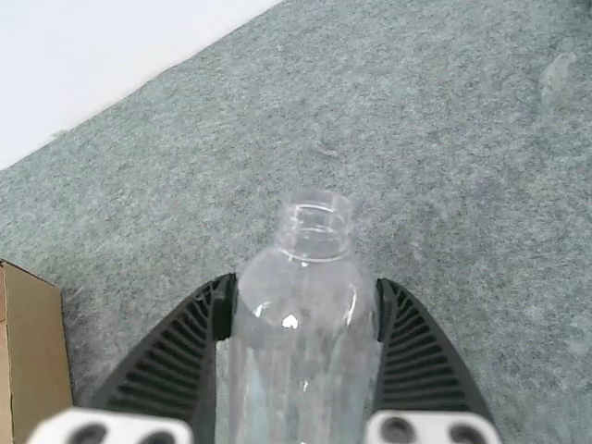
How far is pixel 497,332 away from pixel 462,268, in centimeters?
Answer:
3.9 centimeters
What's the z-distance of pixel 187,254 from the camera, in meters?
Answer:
0.302 meters
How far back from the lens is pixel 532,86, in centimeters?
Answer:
28.8 centimeters
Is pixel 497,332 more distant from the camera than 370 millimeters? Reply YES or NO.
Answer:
NO
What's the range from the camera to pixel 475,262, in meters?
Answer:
0.239 meters
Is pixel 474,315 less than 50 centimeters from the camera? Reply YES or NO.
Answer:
YES
